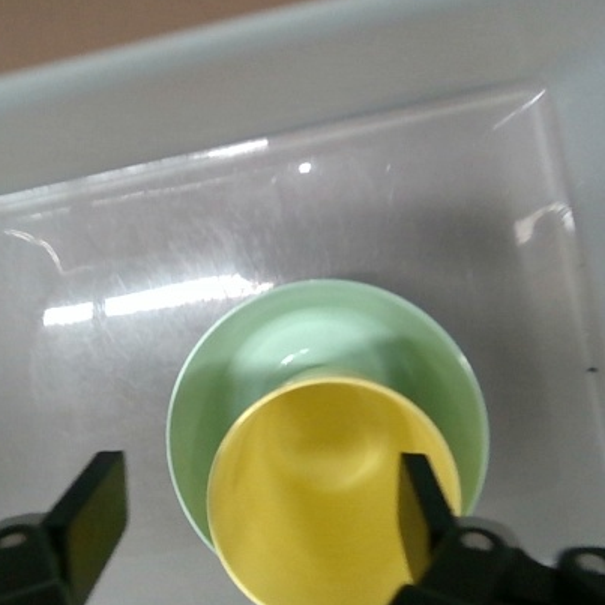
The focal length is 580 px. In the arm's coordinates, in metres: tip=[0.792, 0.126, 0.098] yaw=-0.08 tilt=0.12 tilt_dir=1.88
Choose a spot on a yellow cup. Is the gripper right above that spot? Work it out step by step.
Yellow cup: pixel (304, 478)
Going straight down, the gripper lands at: (283, 427)
Error right in the image ≈ 0.008 m
Error up in the image ≈ -0.021 m
Image right, in the arm's axes = (cos(yaw), sin(yaw)) = (cos(-0.08), sin(-0.08)) = (0.997, -0.080)
Image up, in the arm's axes = (-sin(yaw), cos(yaw)) = (0.080, 0.997)
Move = error right · image right + error up · image up = 0.008 · (0.997, -0.080) + (-0.021) · (0.080, 0.997) = (0.006, -0.022) m
New position = tip + move = (0.792, 0.126) + (0.006, -0.022) = (0.798, 0.104) m
Distance to move = √(0.006² + (-0.022)²) = 0.023 m
Lined up (within 0.02 m)? 0.023 ≥ 0.02, so no
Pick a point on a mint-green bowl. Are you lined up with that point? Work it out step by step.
Mint-green bowl: pixel (344, 328)
Going straight down, the gripper lands at: (283, 427)
Error right in the image ≈ 0.027 m
Error up in the image ≈ 0.042 m
Image right, in the arm's axes = (cos(yaw), sin(yaw)) = (cos(-0.08), sin(-0.08)) = (0.997, -0.080)
Image up, in the arm's axes = (-sin(yaw), cos(yaw)) = (0.080, 0.997)
Move = error right · image right + error up · image up = 0.027 · (0.997, -0.080) + 0.042 · (0.080, 0.997) = (0.030, 0.040) m
New position = tip + move = (0.792, 0.126) + (0.030, 0.040) = (0.822, 0.166) m
Distance to move = √(0.030² + 0.040²) = 0.050 m
Lined up (within 0.02 m)? 0.050 ≥ 0.02, so no
